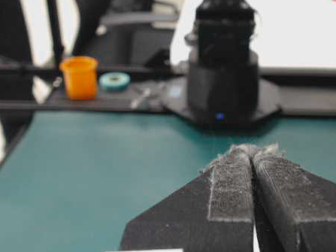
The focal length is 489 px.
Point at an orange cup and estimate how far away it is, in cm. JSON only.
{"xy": [78, 77], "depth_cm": 80.9}
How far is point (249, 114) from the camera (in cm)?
75.5
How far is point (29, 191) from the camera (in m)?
0.624
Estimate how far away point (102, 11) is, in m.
1.309
